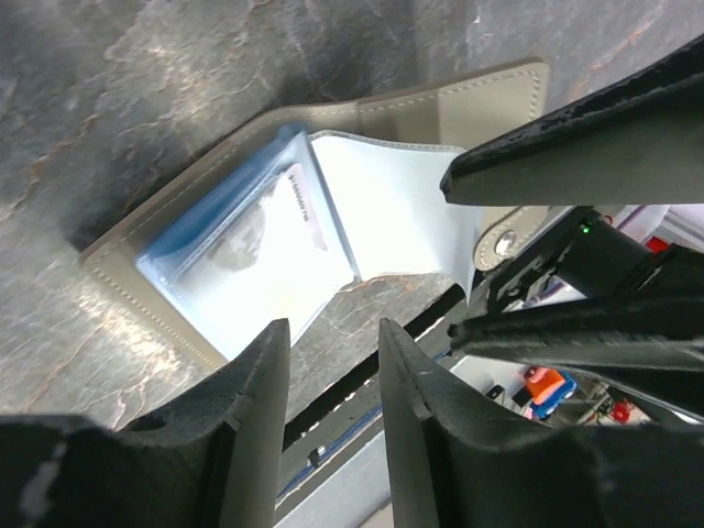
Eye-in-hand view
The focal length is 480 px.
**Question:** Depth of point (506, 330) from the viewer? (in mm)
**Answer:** 86 millimetres.

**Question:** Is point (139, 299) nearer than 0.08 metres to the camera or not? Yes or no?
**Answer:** No.

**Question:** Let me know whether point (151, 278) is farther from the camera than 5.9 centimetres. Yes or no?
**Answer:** Yes.

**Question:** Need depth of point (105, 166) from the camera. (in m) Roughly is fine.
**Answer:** 0.13 metres.

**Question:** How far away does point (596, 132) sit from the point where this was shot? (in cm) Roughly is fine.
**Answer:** 9 centimetres.

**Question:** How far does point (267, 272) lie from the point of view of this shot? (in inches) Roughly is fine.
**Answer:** 7 inches.

